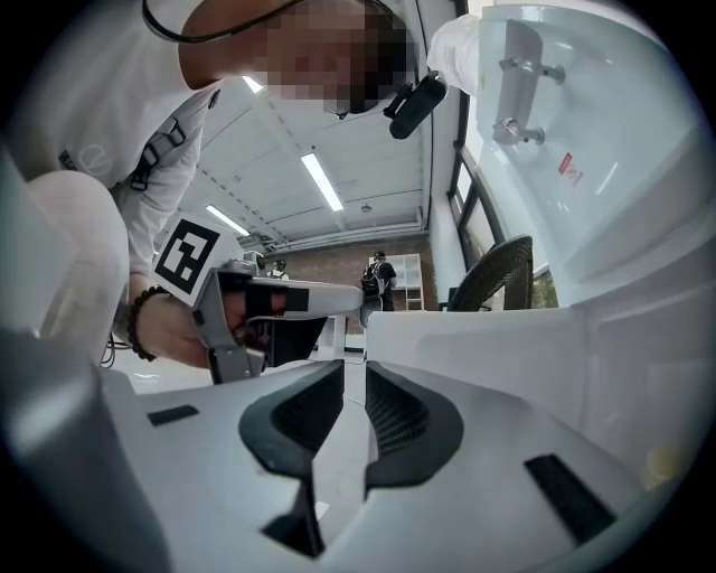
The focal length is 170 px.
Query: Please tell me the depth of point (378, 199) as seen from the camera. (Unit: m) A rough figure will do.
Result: 3.15
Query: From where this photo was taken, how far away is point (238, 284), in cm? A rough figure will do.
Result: 12
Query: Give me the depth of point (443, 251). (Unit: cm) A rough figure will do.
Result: 238
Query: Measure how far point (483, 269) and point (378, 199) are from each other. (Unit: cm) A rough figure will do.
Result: 319
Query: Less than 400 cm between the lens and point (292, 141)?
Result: yes
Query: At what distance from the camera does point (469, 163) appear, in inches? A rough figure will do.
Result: 58
